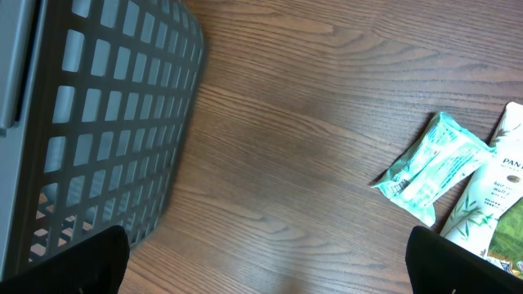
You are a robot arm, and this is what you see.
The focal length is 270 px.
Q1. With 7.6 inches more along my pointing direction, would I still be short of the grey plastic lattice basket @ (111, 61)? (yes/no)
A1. No.

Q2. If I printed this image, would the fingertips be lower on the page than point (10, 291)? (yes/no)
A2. No.

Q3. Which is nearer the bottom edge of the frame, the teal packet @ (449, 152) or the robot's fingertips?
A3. The robot's fingertips.

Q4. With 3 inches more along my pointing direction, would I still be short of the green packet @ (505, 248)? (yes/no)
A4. Yes.

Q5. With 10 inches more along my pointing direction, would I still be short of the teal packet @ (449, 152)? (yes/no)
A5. No.

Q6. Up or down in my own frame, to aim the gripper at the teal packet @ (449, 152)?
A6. Down.

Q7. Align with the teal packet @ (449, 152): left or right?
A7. Right.

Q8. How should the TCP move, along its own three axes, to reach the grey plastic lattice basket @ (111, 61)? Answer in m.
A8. 0.116 meters left, then 0.043 meters up, then 0.140 meters forward.

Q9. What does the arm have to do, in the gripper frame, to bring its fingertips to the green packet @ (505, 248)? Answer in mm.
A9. 280 millimeters right, then 166 millimeters down, then 151 millimeters forward.

